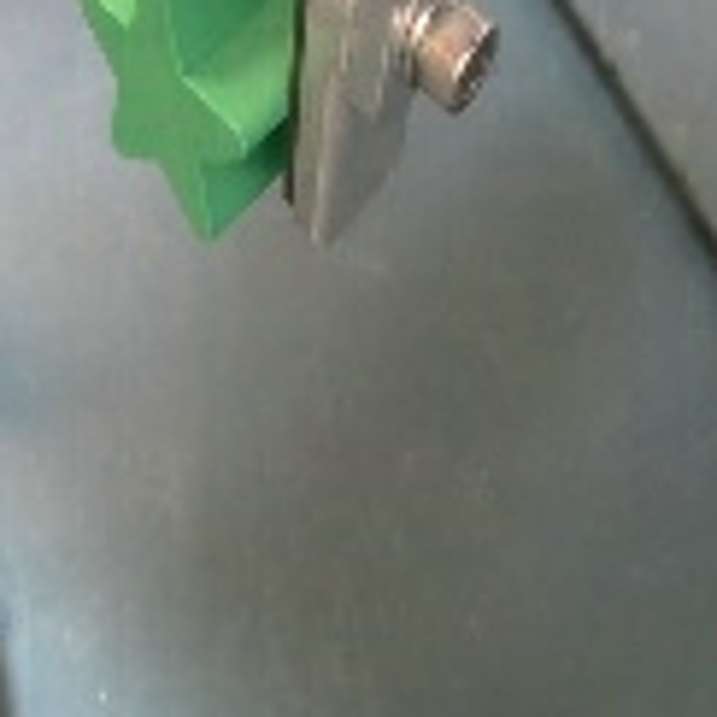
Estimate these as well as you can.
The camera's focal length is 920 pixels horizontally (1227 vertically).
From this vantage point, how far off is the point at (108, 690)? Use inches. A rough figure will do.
8in
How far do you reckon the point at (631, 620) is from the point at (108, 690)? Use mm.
120mm
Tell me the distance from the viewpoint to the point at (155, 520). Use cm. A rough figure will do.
22cm
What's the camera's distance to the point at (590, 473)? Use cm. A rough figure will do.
24cm
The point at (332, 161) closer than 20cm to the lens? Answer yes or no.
yes
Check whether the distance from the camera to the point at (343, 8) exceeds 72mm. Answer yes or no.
yes
